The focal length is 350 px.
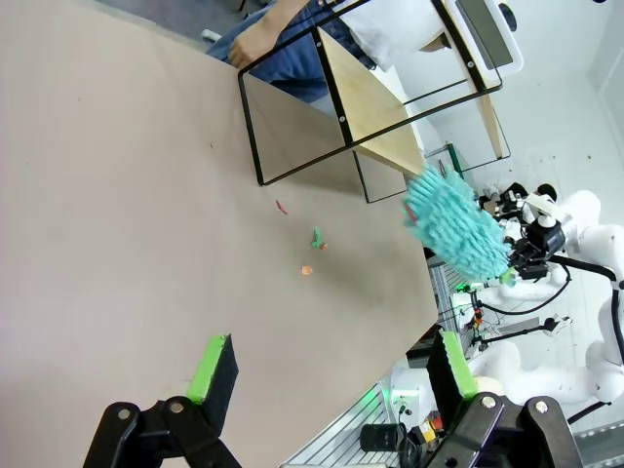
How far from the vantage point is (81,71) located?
295 mm

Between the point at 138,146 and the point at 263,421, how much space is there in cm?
35.5

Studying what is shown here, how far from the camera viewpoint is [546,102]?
2743 mm

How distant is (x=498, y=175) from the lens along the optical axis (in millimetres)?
3146

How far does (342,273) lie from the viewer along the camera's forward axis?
0.655 m

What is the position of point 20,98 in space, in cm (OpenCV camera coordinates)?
(-27.6, -13.3, 23.3)

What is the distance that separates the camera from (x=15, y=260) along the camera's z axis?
21.4 centimetres

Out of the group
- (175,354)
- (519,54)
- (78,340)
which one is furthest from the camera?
(519,54)

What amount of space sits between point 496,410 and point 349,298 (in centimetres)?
57.5

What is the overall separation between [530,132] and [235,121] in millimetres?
3404

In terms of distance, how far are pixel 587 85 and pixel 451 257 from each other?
137.61 inches

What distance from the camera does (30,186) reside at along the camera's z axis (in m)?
0.237

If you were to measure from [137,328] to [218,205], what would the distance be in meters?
0.192

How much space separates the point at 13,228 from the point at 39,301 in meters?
0.065

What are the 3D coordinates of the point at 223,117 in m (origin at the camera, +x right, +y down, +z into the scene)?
(-0.128, -0.177, 0.484)

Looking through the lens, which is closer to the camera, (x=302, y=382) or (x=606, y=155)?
(x=302, y=382)

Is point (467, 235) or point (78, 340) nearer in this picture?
point (78, 340)

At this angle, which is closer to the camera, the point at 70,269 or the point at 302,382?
the point at 70,269

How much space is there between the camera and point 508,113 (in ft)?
9.785

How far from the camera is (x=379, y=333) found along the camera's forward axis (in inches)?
28.32

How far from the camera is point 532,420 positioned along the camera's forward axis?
0.244 ft

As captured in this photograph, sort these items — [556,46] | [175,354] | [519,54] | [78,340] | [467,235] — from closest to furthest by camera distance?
[78,340], [175,354], [519,54], [467,235], [556,46]

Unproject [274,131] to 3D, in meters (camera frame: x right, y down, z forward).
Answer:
(-0.065, -0.187, 0.589)
